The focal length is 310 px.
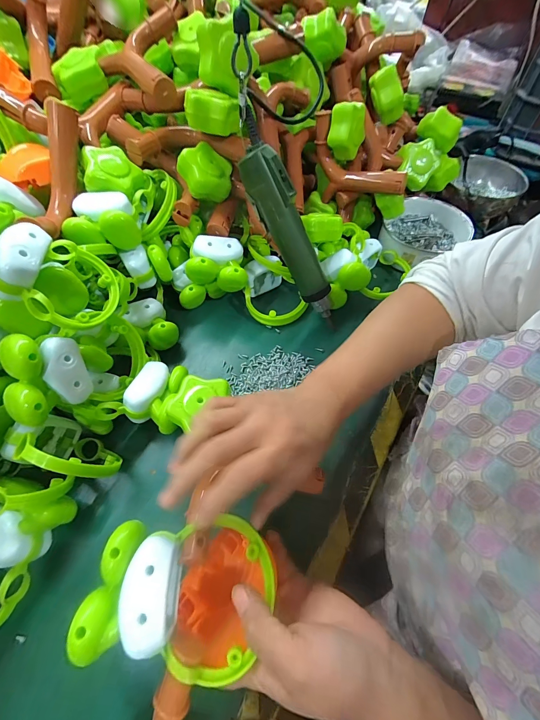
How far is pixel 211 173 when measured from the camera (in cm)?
38.2

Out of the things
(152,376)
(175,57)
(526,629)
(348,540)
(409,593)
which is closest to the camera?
(526,629)

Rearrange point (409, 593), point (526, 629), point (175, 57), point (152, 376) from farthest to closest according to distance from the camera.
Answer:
point (175, 57) → point (152, 376) → point (409, 593) → point (526, 629)

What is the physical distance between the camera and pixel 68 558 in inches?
12.48

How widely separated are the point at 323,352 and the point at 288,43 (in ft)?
1.35

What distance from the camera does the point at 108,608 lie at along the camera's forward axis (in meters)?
0.21

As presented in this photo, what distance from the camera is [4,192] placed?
327 millimetres

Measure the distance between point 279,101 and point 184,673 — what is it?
1.957 feet

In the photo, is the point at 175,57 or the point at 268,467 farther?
the point at 175,57

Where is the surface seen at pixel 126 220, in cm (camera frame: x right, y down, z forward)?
(-16.8, -16.2, 35.8)

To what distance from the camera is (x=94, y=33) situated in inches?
16.94

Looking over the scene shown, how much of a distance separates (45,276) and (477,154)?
73.9cm

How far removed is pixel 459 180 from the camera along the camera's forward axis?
596mm

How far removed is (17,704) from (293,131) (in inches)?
27.46

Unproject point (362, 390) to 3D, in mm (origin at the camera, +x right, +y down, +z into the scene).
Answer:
(87, 29, 291)

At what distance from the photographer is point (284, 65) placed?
1.437ft

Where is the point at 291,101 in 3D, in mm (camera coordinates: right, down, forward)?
(30, -356, 424)

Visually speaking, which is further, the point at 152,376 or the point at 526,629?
the point at 152,376

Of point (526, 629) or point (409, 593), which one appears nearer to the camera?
point (526, 629)

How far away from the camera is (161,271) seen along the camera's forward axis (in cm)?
41.2

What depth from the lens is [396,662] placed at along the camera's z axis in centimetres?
20.2

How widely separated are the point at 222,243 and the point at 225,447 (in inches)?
11.74

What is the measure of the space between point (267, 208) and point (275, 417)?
0.25m
